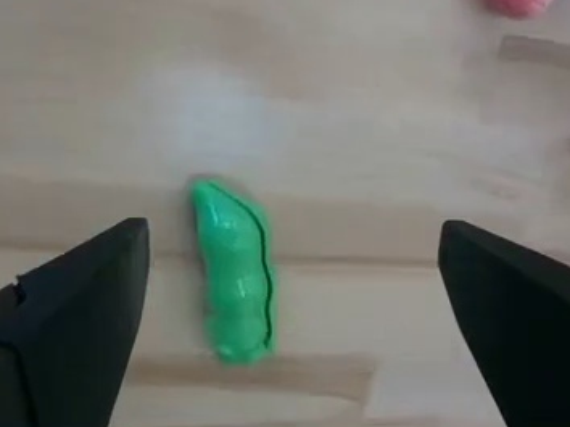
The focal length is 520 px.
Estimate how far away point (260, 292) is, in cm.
23.9
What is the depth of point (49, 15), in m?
0.201
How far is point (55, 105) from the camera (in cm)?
21.2
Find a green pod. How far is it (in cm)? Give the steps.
Pixel: (235, 269)
Opposite edges: (225, 182), (247, 363)
Size in pixels = √((247 - 225)² + (363 - 182)²) = 182 px
Physical size ≈ 8.7 cm
Distance from the camera = focal length × physical size / size in pixels = 520 × 8.7 / 182 = 24.9 cm
